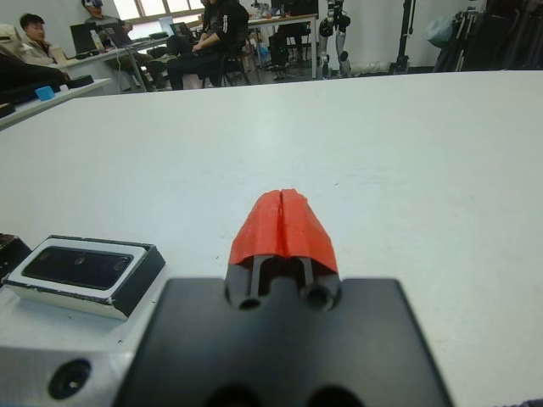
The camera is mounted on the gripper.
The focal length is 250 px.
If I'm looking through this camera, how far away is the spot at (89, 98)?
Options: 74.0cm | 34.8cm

74.0cm

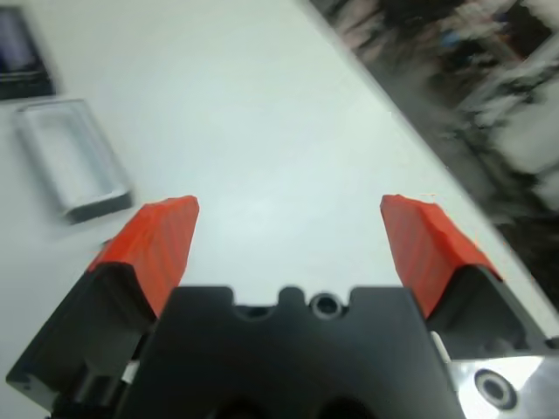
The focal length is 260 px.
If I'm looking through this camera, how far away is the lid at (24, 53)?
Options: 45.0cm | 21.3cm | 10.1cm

21.3cm

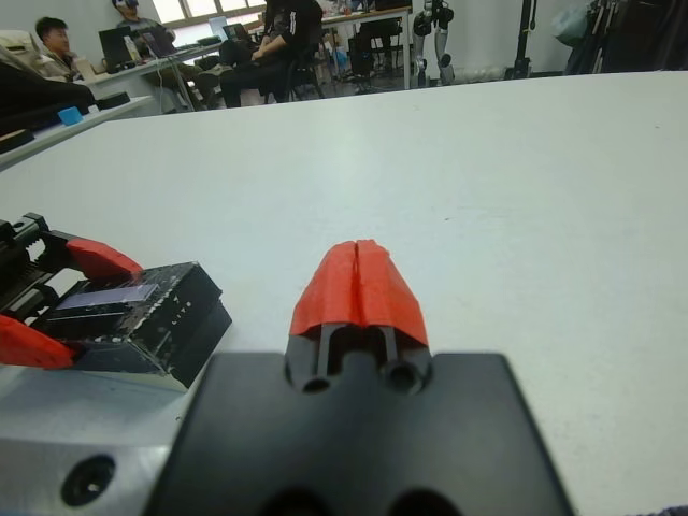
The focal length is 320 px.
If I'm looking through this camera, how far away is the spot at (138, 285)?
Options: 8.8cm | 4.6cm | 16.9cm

16.9cm

